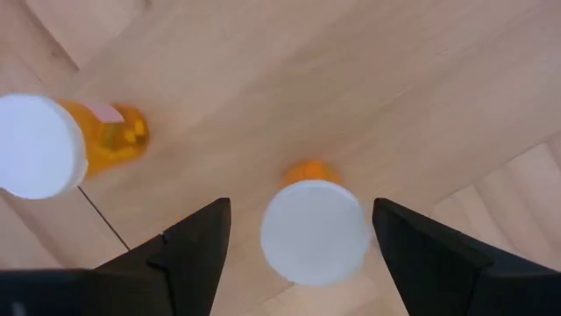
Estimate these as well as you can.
(1) Give the horizontal offset in the image from the fingertips to the white cap located at <44, 161>.
Solution: Probably 11.0 centimetres left.
(2) Measured only along the gripper's pointing direction, how far away from the fingertips is the white cap located at <44, 161>?
Solution: 1.6 centimetres from the fingertips.
(3) I'd like to know the vertical offset, gripper frame, from my fingers' line to the white cap located at <44, 161>.
Solution: It's 1.3 centimetres up.
